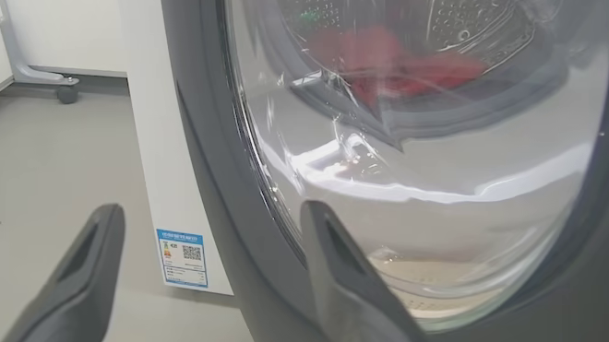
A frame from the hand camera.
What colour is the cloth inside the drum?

The cloth is red.

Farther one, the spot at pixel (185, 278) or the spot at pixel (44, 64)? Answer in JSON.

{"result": "spot at pixel (44, 64)"}

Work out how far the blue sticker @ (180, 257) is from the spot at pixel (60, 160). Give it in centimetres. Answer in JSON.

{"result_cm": 33.1}

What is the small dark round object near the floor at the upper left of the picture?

It is a caster wheel.

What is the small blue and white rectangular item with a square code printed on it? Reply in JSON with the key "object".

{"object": "sticker"}

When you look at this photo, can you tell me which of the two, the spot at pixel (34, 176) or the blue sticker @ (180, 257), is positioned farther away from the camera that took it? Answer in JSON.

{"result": "spot at pixel (34, 176)"}

